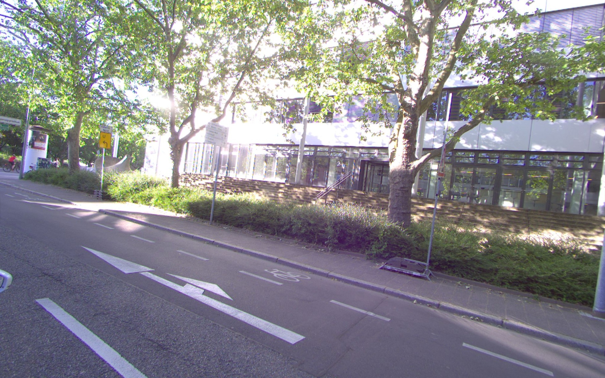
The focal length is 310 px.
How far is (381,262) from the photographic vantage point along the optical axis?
8049 mm

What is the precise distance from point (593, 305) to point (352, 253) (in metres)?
4.99

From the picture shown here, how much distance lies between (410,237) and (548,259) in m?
3.06

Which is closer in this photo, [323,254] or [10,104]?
[323,254]

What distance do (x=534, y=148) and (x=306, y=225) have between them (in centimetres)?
1514

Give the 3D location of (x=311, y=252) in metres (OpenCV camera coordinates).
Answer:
(0.22, 1.46, 8.61)

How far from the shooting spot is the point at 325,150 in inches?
1157

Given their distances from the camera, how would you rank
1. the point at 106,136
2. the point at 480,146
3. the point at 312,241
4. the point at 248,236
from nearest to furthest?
the point at 312,241
the point at 248,236
the point at 106,136
the point at 480,146

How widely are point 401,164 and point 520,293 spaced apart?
13.0ft

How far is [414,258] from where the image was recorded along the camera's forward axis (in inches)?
306

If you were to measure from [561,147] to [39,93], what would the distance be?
32.4 metres

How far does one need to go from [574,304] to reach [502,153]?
14.1 metres

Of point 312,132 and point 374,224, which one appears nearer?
point 374,224

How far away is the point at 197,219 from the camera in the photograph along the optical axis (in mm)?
11954

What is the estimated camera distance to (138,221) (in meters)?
10.6

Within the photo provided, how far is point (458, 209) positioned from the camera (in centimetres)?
1462

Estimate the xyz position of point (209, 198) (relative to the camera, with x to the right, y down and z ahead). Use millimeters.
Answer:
(-3868, 39, 12715)

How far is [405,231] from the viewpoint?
8.13m

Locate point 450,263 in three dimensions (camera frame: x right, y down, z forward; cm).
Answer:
(348, 151, 736)

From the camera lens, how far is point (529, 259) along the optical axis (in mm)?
7288

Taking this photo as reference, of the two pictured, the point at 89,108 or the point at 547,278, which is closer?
the point at 547,278

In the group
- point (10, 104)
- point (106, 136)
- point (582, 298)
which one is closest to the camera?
point (582, 298)

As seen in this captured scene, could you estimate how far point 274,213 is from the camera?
10.8m
